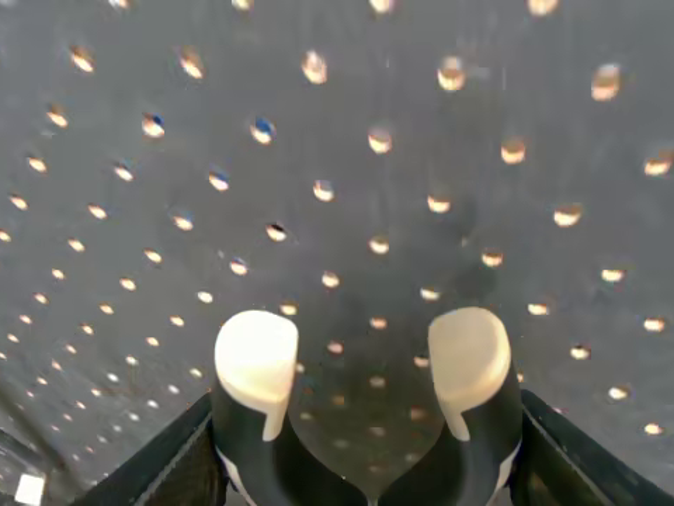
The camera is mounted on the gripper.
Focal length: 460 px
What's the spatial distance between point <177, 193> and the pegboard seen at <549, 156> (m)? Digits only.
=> 0.087
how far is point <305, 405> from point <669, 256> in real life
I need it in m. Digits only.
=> 0.117
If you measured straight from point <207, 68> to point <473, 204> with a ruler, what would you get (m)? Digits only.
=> 0.063
